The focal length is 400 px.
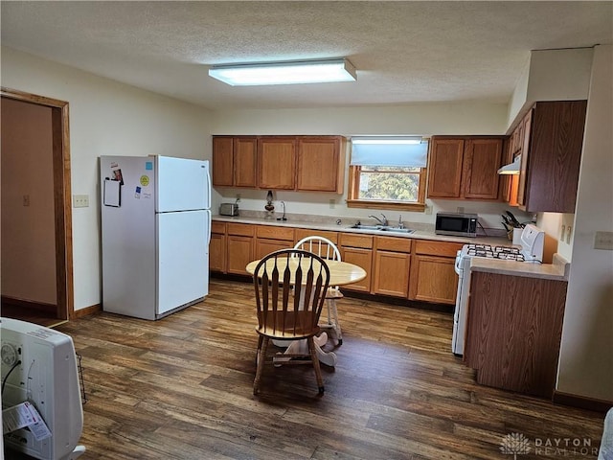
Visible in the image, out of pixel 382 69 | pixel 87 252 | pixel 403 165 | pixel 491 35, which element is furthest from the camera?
pixel 403 165

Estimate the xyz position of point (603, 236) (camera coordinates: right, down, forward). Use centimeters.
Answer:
(182, 4, 245)

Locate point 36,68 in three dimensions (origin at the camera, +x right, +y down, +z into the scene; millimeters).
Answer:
(-2196, -1314, 3260)

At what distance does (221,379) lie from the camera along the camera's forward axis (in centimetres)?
276

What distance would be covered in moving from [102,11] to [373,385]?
2857 millimetres

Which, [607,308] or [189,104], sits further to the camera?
[189,104]

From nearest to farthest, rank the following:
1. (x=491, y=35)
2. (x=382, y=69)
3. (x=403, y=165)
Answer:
1. (x=491, y=35)
2. (x=382, y=69)
3. (x=403, y=165)

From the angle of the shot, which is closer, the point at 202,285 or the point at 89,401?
the point at 89,401

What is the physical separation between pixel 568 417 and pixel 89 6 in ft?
12.1

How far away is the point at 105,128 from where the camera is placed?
3.93 meters

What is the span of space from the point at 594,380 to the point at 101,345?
3553 mm

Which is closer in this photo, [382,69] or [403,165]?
[382,69]

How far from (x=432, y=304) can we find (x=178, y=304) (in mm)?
2751

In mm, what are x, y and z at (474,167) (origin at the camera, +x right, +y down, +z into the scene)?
(1864, -696, 4438)

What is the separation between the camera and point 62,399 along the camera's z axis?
1.22 metres

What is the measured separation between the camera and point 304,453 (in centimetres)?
204

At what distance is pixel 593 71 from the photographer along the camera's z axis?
2443 mm

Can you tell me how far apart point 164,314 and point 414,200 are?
124 inches

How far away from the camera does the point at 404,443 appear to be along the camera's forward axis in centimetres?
215

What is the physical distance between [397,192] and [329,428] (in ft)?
11.1

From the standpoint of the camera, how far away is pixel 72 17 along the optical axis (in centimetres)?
238

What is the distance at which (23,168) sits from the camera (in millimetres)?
3887

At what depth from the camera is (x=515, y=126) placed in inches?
145
